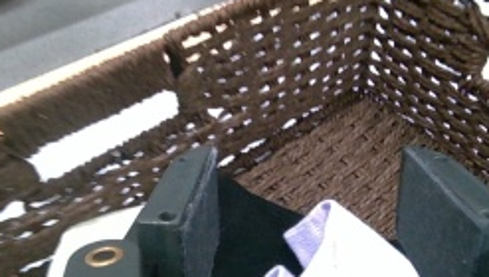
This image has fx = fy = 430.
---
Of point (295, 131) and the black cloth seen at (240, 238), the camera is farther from point (295, 131).
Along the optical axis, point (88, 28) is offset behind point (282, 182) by one hundred twenty-seven centimetres.
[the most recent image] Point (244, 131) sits twenty-seven centimetres from the camera.
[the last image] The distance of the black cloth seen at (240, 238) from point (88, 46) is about one hundred forty-two centimetres.
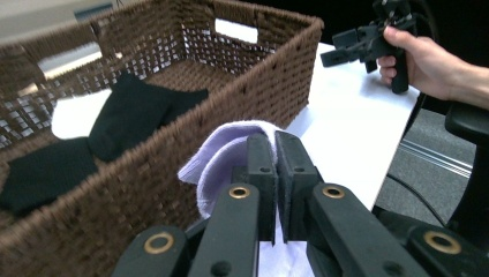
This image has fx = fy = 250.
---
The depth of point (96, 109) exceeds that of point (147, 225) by fifteen centimetres.
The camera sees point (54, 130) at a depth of thirty centimetres.
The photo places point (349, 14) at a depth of one hundred thirteen centimetres.
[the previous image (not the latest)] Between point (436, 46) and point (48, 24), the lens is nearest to point (436, 46).
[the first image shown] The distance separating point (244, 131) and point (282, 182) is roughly four centimetres.
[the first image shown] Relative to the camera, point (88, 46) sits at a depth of one hundred forty-eight centimetres.
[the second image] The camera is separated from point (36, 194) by twenty-three centimetres.
